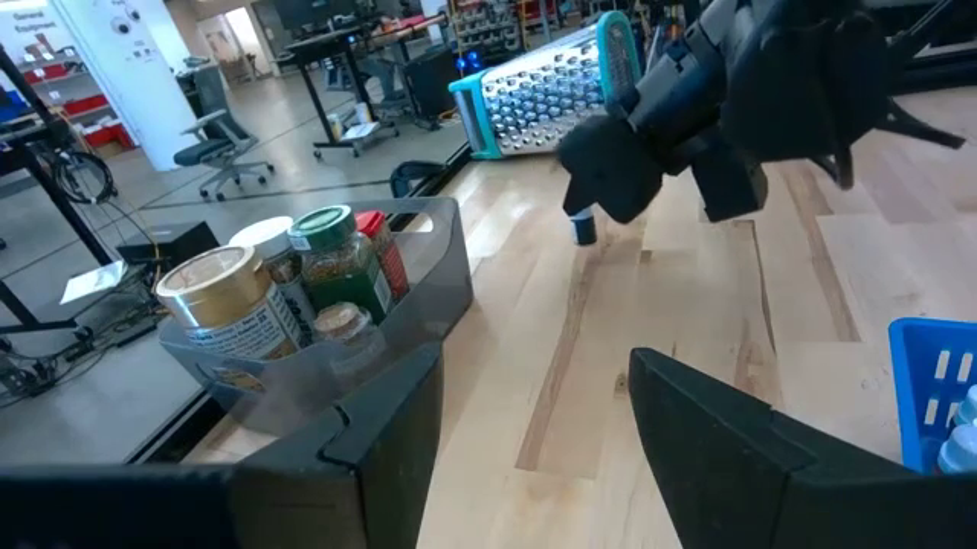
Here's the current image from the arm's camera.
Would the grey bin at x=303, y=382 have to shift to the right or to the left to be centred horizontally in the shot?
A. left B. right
B
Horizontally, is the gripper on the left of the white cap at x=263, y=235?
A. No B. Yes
A
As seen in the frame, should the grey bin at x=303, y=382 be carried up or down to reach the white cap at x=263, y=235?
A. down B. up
B
